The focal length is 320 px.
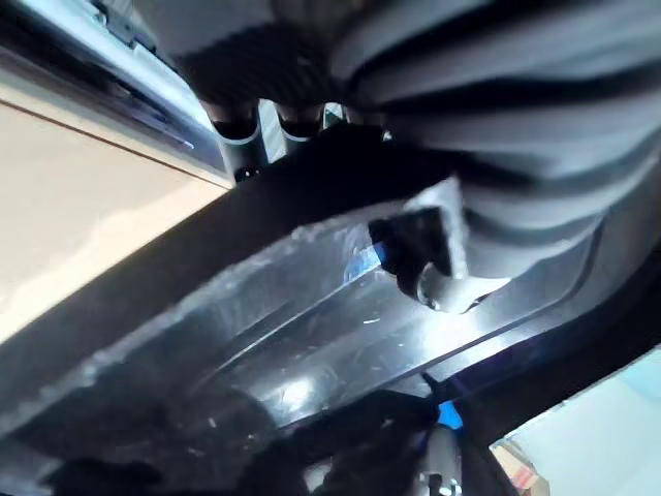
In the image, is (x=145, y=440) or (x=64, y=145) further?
(x=64, y=145)

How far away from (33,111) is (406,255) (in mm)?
247

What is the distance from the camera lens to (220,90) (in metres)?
0.09

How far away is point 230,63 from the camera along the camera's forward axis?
0.07 meters

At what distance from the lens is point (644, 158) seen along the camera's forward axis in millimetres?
66

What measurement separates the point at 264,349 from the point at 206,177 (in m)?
0.22

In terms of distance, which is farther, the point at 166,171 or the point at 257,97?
the point at 166,171

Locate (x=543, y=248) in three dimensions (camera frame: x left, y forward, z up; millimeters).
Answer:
(-56, 87, 5)

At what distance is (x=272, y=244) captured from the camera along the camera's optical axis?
0.277 feet

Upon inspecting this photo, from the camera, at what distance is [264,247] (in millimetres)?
85

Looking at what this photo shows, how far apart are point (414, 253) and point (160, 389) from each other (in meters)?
0.12

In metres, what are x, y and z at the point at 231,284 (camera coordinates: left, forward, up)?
(0.030, 0.092, -0.005)

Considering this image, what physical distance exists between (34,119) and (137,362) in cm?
18.8

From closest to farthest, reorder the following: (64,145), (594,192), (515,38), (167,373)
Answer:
(515,38) < (594,192) < (167,373) < (64,145)

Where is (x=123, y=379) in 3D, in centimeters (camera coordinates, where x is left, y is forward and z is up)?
(8.3, 12.5, -4.3)

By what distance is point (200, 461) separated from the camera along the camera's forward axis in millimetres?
164

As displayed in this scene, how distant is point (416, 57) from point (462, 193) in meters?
0.04

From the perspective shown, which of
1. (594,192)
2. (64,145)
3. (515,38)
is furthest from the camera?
(64,145)

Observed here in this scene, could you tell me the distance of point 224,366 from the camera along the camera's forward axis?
146mm

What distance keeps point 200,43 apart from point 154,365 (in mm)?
115

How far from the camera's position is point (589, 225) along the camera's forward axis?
0.09m

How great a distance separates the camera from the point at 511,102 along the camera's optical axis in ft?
0.18

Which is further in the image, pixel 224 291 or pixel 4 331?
pixel 4 331
